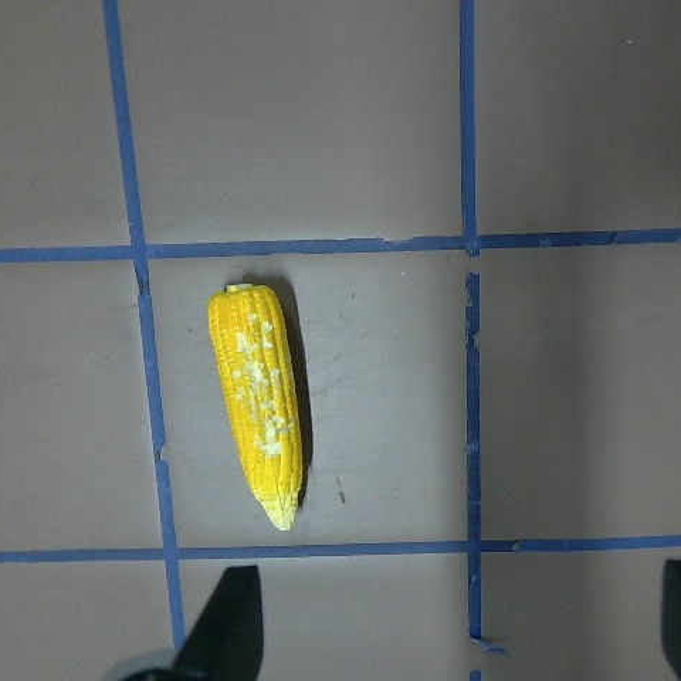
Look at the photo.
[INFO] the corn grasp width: 48 millimeters
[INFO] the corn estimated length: 187 millimeters
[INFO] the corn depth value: 460 millimeters
